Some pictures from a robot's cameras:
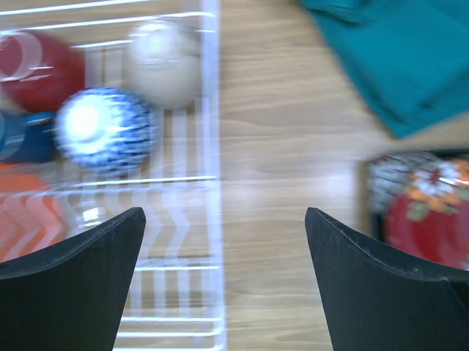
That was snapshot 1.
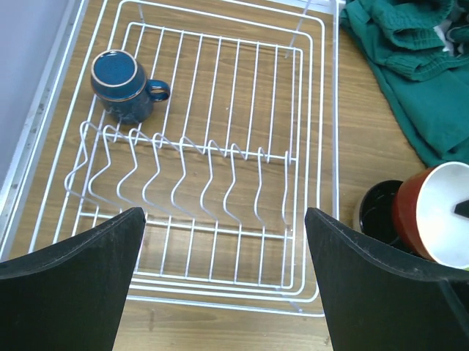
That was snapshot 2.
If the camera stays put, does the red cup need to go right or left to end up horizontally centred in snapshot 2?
Left.

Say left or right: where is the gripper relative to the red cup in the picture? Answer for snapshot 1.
Right.

